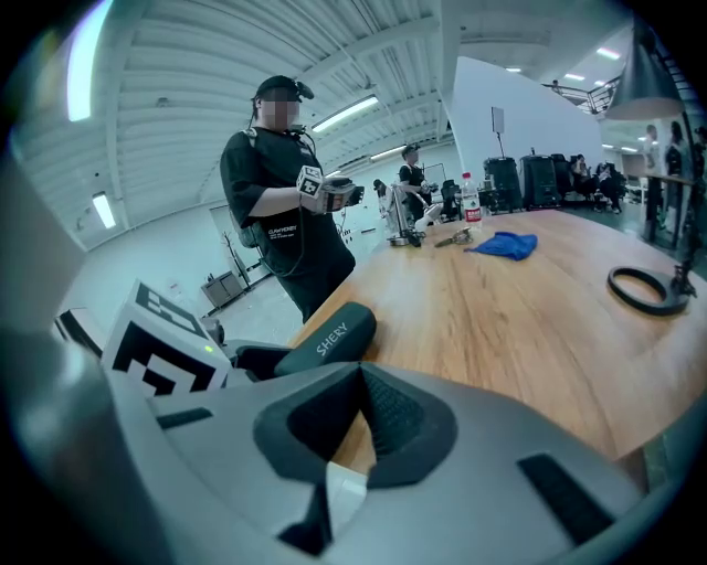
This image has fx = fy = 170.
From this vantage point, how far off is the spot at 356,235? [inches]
149.0 inches
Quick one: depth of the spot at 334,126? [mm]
2880 millimetres
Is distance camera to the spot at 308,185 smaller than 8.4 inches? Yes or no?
no
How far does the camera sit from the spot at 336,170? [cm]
509.5 centimetres
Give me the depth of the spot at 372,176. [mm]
4981 millimetres
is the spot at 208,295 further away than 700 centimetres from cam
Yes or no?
no
